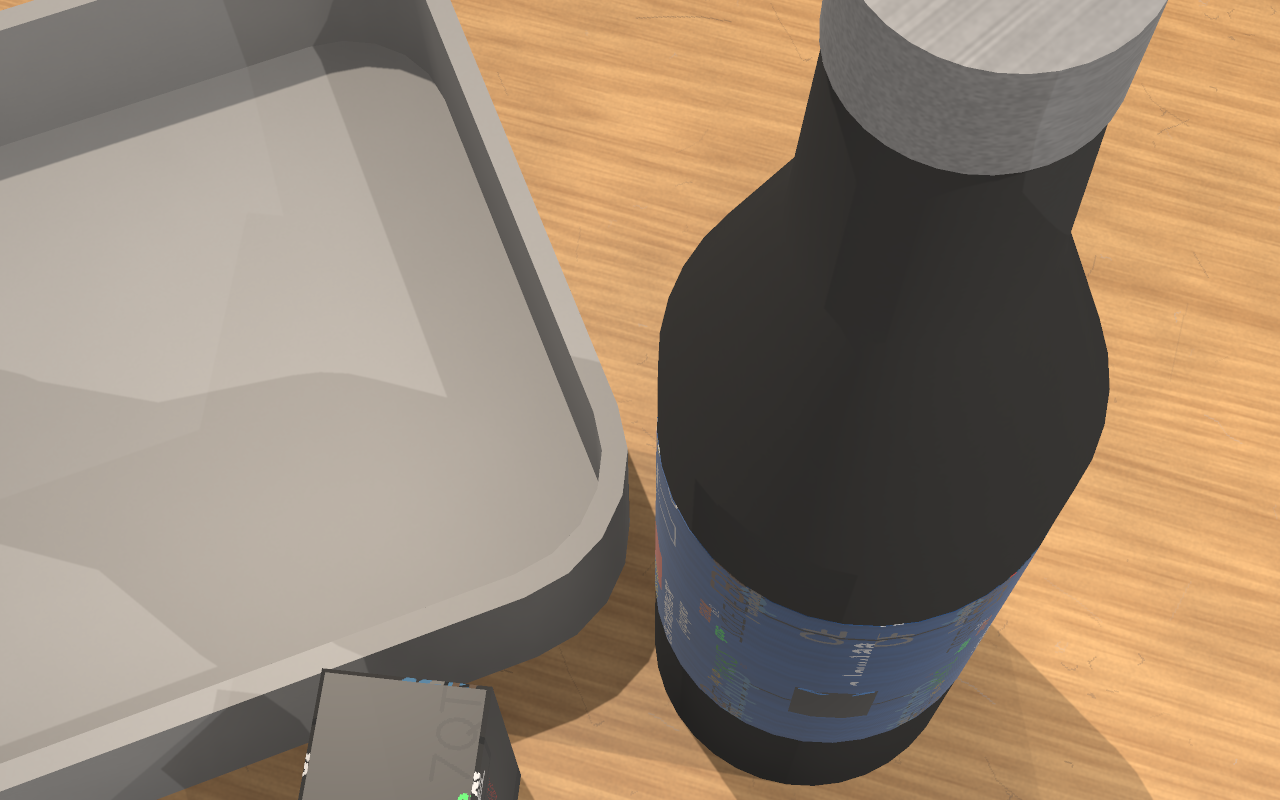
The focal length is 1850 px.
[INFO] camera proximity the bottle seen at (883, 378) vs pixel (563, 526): The bottle seen at (883, 378).
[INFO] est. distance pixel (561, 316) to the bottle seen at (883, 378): 6.0 inches.
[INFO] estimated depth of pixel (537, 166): 16.4 inches.
